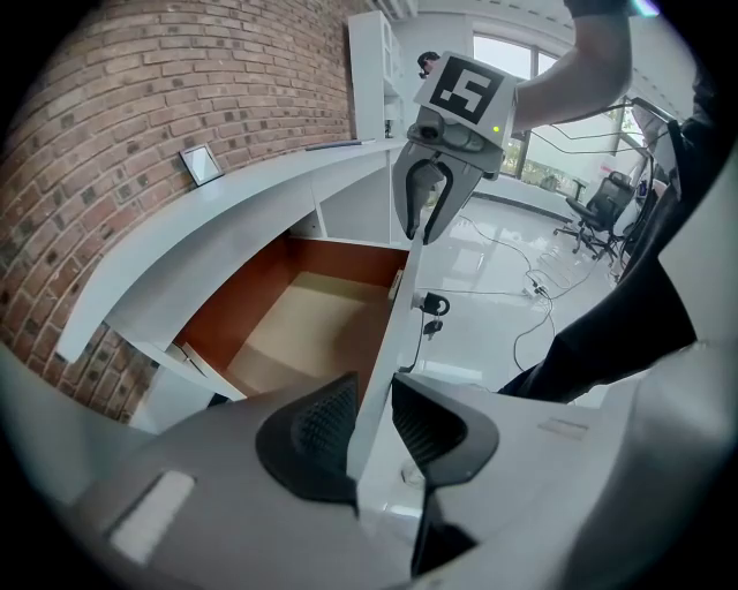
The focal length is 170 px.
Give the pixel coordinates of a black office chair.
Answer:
(601,207)

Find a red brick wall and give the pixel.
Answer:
(149, 127)

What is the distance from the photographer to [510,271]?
1.094m

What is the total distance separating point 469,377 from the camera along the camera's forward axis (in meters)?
0.650

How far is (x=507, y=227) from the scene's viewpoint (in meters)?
1.594

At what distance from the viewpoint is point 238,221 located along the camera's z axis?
0.538 feet

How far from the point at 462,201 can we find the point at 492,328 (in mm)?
871

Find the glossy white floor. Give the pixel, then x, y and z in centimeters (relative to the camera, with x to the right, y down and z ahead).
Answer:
(506,259), at (105.5, -23.9, 118.9)

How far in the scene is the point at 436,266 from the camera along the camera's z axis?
1134 millimetres

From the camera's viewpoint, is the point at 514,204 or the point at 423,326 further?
the point at 514,204

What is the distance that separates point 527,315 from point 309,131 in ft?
5.546

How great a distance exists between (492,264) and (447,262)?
0.362 metres

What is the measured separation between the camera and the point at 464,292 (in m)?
0.970

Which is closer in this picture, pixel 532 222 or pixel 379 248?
pixel 379 248

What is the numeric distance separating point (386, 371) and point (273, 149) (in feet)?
3.347

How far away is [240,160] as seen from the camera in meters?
0.506

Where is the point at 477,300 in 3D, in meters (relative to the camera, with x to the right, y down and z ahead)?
(0.600, 0.060, 0.925)

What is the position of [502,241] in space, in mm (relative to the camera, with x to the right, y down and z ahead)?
(1186, -450, 1382)

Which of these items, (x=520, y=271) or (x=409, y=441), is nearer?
(x=409, y=441)

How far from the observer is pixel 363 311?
0.278m
